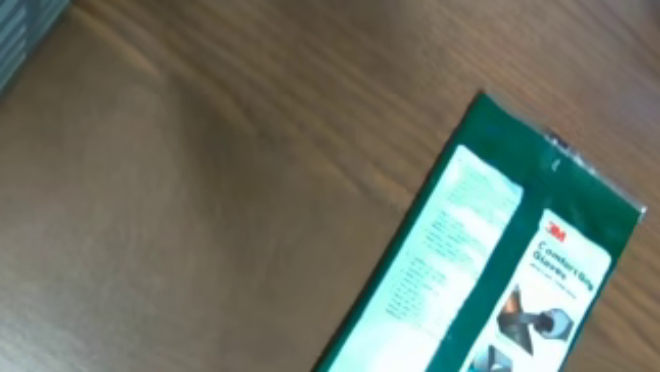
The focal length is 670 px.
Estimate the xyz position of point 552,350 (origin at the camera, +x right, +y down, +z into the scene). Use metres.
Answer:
(0.138, 0.102, 0.417)

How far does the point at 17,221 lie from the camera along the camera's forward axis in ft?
1.107

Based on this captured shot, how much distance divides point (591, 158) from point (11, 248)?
0.369m

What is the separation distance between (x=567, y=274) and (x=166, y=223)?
251 millimetres

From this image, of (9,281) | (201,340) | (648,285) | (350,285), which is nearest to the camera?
(9,281)

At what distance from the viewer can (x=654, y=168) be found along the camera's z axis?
18.79 inches

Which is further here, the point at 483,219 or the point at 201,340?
the point at 483,219

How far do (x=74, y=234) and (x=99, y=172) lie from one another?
0.035 meters

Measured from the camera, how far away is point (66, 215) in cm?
34.6

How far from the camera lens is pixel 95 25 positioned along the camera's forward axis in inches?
14.35

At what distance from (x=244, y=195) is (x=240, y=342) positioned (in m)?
0.083

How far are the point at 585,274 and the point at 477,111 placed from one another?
0.125 metres

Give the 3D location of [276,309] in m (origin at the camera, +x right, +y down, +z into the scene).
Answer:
(-0.031, 0.070, 0.376)

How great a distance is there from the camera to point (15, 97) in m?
0.346

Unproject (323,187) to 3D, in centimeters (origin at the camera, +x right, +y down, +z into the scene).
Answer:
(-0.4, 0.1, 39.5)

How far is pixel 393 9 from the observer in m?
0.427

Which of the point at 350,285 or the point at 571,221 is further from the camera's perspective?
the point at 571,221

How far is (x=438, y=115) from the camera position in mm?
427

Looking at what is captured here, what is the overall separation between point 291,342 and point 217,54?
0.562 feet

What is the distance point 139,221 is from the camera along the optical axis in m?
0.358

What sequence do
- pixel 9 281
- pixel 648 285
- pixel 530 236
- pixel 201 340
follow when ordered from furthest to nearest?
pixel 648 285, pixel 530 236, pixel 201 340, pixel 9 281

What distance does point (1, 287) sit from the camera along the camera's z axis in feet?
1.085

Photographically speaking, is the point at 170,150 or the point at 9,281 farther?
the point at 170,150
